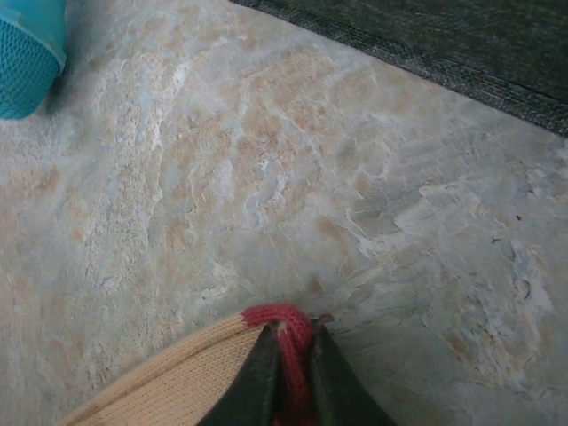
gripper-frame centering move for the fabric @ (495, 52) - right by 5cm / up by 7cm
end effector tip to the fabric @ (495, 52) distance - 10cm
